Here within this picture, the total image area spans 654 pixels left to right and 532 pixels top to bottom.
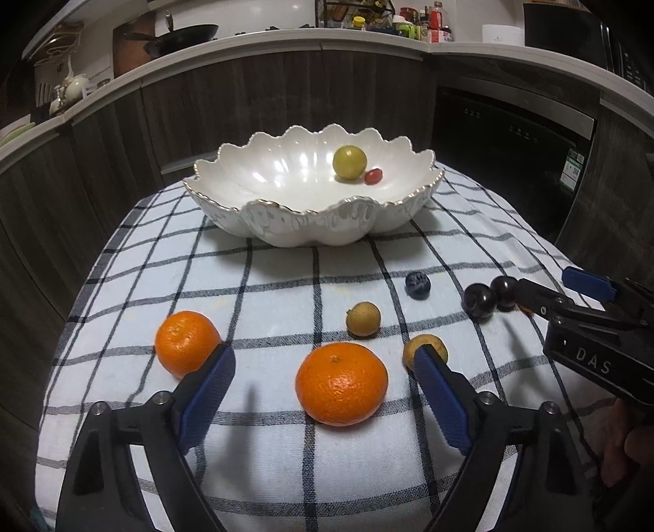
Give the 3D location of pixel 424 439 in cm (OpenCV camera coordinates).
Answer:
(5.6, 8.9, 11.1)

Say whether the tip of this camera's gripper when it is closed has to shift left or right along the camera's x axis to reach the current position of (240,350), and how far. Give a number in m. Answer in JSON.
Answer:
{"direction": "left", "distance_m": 0.057}

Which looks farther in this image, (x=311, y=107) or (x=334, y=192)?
(x=311, y=107)

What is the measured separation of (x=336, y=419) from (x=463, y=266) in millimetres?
182

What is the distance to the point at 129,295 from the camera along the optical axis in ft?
0.63

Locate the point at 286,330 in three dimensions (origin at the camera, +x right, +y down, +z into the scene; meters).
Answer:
(-0.026, 0.036, 0.171)

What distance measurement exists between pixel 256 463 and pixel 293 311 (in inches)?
4.30

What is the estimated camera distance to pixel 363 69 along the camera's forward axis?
59.4cm

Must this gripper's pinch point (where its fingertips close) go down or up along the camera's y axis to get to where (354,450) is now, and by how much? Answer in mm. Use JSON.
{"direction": "down", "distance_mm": 56}

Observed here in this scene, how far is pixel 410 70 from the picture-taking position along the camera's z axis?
601 millimetres

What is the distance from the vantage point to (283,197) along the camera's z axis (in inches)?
11.89

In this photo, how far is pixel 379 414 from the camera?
125 mm

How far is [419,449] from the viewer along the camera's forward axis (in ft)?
0.35

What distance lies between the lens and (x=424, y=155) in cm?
26.3

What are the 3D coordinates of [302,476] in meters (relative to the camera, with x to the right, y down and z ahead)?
(-0.011, 0.101, 0.100)

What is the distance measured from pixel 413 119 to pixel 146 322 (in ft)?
3.16

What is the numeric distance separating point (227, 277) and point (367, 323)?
5.08 inches

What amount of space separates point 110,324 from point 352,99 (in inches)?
33.75

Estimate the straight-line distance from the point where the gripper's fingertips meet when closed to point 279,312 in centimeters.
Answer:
6.3

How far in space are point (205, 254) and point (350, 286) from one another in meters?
0.15

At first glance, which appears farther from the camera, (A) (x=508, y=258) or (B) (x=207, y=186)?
(B) (x=207, y=186)

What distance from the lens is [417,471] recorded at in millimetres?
97

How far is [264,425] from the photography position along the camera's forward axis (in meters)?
0.12

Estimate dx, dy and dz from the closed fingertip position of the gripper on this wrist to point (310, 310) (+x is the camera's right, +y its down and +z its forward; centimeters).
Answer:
(-1.0, -1.2, 5.3)

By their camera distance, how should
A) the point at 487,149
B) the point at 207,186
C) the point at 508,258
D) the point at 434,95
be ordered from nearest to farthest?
the point at 508,258 → the point at 207,186 → the point at 487,149 → the point at 434,95

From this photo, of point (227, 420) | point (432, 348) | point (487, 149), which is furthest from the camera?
point (487, 149)

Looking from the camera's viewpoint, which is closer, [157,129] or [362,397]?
[362,397]
